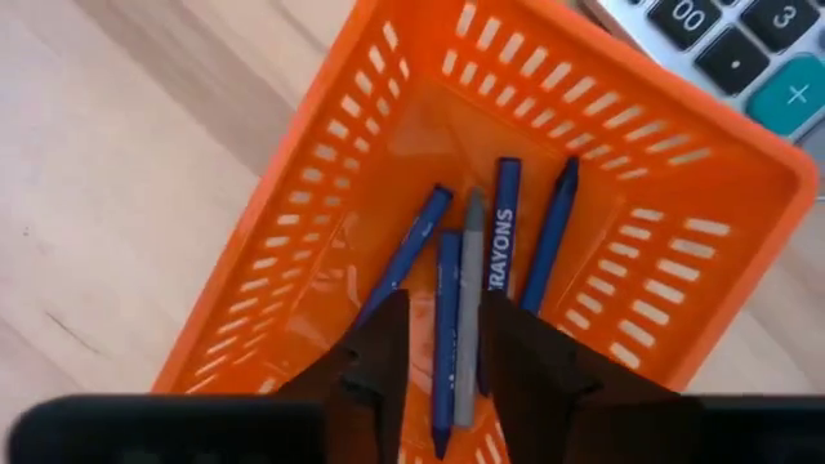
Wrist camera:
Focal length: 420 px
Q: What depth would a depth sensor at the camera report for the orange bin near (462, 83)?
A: 14.1 cm
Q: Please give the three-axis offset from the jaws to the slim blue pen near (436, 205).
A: left: 0.1 cm; up: 1.4 cm; forward: 4.5 cm
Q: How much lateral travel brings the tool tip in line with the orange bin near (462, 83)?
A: right: 0.7 cm
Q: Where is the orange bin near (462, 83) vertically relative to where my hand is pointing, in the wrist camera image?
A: up: 5.4 cm
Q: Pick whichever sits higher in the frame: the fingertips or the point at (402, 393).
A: the fingertips
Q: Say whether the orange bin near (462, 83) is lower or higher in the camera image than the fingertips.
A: higher
